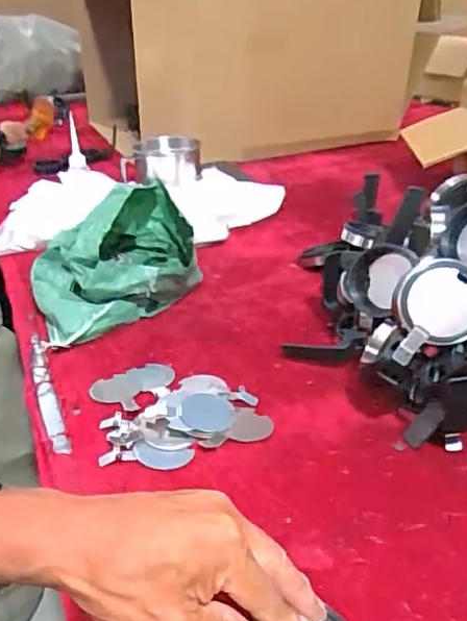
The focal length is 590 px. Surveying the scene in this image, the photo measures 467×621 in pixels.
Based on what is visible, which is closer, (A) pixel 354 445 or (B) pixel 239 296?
(A) pixel 354 445

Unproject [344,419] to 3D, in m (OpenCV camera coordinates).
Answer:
(0.110, 0.112, 0.606)

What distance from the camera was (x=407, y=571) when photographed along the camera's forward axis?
0.438 metres

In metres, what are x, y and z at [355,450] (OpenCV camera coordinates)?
(0.113, 0.134, 0.563)

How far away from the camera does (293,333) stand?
29.40 inches

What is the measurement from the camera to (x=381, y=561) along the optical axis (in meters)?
0.448

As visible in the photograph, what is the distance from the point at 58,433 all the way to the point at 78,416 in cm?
3.5

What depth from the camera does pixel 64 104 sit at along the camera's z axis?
2.200 metres

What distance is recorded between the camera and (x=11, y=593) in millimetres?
1051

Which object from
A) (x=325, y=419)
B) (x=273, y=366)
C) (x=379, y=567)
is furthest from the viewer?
(x=273, y=366)

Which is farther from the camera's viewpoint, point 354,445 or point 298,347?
point 298,347

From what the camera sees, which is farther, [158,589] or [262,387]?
[262,387]

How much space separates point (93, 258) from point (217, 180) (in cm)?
51.0

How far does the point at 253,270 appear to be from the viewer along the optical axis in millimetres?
939

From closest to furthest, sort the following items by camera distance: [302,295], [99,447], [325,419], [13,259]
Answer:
[99,447] → [325,419] → [302,295] → [13,259]

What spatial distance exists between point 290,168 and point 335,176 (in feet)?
0.443

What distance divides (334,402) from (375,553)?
19.9 centimetres

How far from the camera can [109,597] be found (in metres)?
0.283

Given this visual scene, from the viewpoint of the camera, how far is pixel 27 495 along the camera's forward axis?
0.324m

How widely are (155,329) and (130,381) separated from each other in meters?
0.140

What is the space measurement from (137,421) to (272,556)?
0.879 ft

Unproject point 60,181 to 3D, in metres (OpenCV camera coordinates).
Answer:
(-0.346, -0.252, 1.174)

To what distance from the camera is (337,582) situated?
0.424 m
